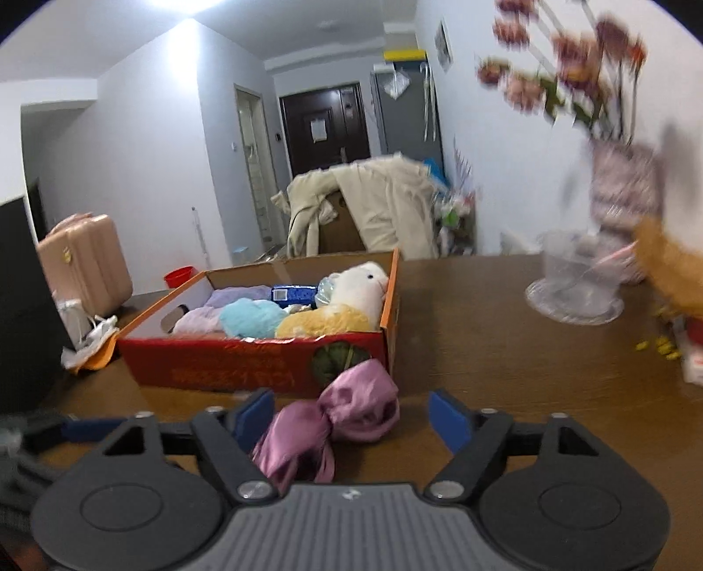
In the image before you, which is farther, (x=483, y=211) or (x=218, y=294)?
(x=483, y=211)

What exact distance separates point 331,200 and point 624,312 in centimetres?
97.3

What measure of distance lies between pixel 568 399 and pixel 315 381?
23.1 cm

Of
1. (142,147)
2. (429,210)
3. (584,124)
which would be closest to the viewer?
(584,124)

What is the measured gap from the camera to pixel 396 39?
101.01 inches

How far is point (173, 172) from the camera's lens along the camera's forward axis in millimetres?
2433

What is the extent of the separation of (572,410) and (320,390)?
0.228 m

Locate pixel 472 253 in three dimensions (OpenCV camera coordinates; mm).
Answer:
(762, -405, 1963)

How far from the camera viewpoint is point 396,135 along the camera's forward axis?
259.7 cm

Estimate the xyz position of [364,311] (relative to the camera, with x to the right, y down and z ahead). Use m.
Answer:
(0.011, -0.006, 0.320)

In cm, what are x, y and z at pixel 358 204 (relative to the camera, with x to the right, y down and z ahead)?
(1.8, -38.5, 106.7)

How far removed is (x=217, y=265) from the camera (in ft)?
9.310

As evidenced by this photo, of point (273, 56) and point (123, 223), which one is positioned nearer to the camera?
point (123, 223)

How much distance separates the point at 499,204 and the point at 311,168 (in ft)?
12.173

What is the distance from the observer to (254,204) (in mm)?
3369

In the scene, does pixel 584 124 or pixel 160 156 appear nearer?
pixel 584 124

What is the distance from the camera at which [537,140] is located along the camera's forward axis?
799mm

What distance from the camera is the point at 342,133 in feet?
13.539

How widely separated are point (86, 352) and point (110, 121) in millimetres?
3386

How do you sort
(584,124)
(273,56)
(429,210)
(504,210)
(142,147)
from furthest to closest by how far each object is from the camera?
1. (273,56)
2. (142,147)
3. (504,210)
4. (429,210)
5. (584,124)

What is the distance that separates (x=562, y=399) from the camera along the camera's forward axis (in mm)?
240

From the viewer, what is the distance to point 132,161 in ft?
7.798

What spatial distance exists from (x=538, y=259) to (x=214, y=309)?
0.564m
